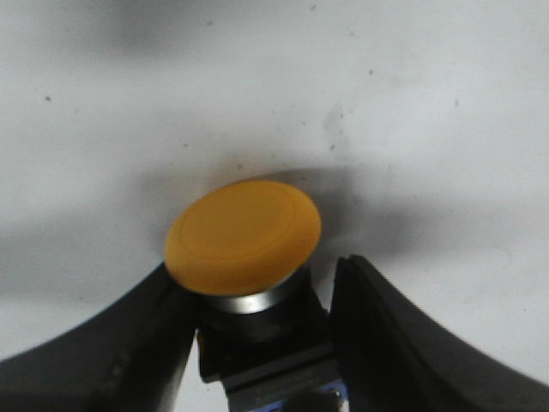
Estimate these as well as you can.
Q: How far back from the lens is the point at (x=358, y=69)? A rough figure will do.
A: 11 centimeters
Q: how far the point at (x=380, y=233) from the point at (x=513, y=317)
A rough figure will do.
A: 8 centimeters
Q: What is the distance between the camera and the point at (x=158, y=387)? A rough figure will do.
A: 8 centimeters
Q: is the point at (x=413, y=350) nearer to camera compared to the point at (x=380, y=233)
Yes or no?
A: yes
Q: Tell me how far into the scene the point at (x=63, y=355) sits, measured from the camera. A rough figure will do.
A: 7 centimeters
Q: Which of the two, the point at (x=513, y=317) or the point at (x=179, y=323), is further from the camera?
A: the point at (x=513, y=317)
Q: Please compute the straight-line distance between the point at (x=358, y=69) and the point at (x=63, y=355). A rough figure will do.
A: 9 centimeters
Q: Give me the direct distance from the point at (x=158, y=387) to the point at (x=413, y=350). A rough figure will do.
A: 5 centimeters
